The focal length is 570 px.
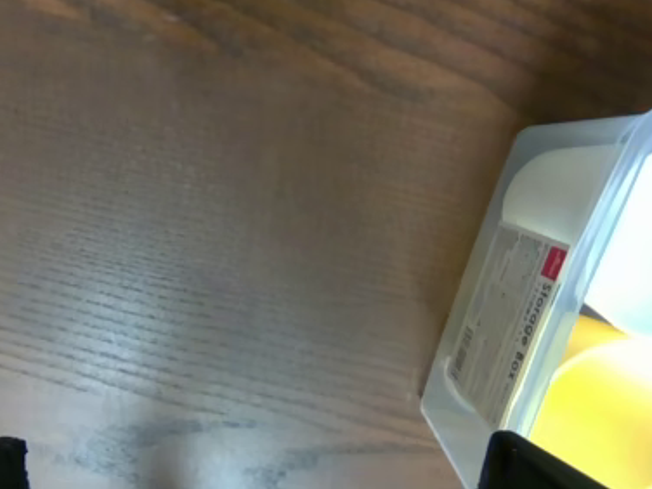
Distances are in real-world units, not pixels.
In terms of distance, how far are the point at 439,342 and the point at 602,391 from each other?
0.079m

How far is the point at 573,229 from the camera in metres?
0.216

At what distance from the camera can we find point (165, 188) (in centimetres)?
26.4

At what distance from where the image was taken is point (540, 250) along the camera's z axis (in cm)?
23.2

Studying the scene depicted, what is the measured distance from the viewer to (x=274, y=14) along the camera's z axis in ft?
0.847

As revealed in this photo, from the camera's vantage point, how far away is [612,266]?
0.225 metres

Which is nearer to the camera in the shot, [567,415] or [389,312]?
[567,415]

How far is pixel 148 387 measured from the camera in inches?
11.18

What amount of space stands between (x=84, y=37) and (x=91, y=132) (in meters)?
0.042

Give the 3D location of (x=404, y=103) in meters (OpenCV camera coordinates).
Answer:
(0.036, -0.068, 0.281)

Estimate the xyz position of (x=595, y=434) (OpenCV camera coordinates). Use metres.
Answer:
(0.117, 0.084, 0.263)

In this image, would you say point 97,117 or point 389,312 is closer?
point 97,117

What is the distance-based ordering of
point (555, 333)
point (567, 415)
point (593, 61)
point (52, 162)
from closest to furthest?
point (555, 333) → point (52, 162) → point (567, 415) → point (593, 61)

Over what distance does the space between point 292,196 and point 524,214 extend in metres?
0.104

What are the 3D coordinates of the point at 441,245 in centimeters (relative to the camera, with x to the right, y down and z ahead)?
(5.7, 0.1, 30.2)

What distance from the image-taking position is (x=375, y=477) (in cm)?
32.6

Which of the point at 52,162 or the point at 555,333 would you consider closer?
the point at 555,333

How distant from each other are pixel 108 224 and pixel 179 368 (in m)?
0.083

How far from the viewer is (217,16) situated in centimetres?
25.3

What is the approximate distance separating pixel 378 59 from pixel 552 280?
12.8 cm

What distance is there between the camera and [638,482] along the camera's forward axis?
9.90 inches

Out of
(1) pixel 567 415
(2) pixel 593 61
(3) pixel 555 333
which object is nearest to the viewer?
(3) pixel 555 333

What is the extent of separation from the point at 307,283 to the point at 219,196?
63mm
